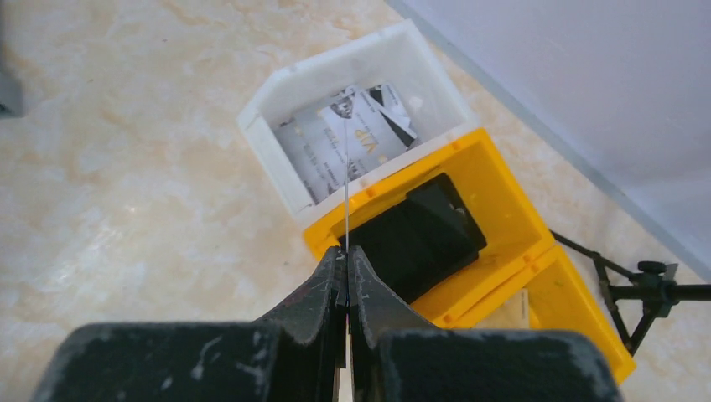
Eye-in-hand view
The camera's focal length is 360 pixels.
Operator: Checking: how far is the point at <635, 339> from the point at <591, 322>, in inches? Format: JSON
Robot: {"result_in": 3.3}
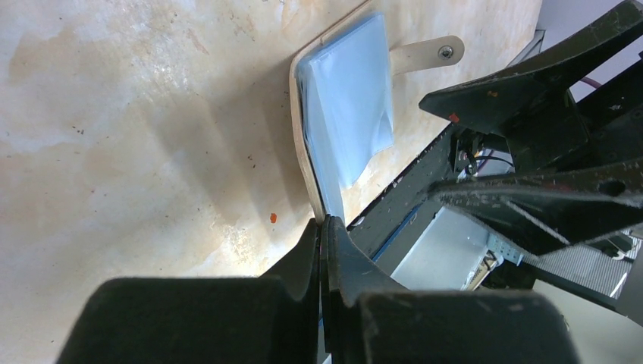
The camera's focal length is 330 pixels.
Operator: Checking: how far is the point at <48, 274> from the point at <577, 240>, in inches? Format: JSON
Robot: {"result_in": 9.4}
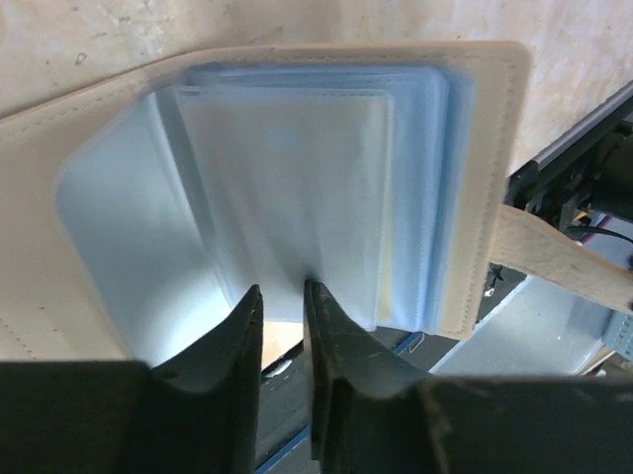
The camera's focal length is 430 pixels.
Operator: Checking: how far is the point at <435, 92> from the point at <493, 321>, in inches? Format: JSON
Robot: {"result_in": 11.9}
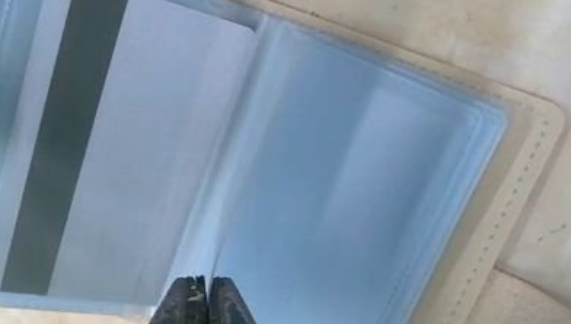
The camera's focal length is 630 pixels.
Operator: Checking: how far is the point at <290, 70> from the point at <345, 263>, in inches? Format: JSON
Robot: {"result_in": 2.0}
